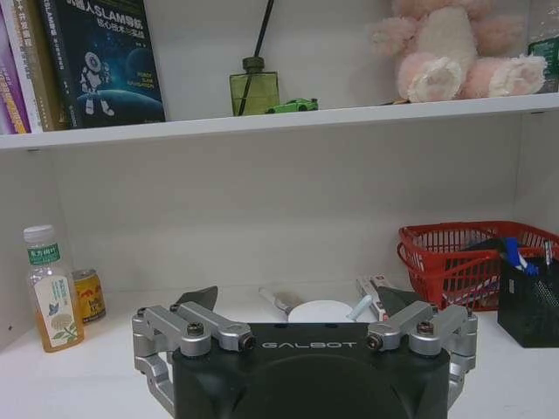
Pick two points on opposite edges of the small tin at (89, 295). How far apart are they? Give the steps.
Real size ≈ 9.7 cm
Endpoints: (84, 270), (95, 320)
Apparent size = √((95 - 84)² + (320 - 270)²) = 51 px
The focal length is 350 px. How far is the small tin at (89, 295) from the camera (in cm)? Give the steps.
Distance from the camera = focal length · real size / apparent size = 350 · 9.7 / 51 = 66.6 cm
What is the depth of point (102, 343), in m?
0.571
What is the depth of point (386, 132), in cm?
67.9
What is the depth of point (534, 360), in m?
0.458
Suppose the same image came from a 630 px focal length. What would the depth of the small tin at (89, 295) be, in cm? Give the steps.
Distance from the camera = focal length · real size / apparent size = 630 · 9.7 / 51 = 119.8 cm
